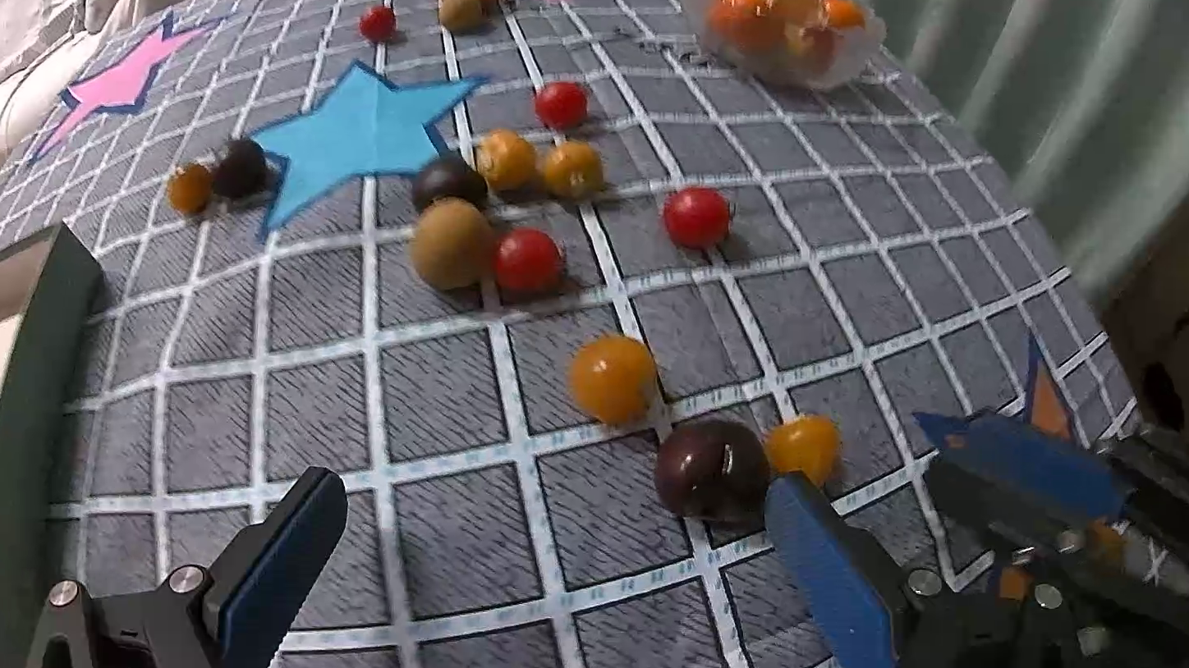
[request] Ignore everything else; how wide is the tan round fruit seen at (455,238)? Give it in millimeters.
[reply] 25 mm
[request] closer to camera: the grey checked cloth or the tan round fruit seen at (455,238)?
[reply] The grey checked cloth
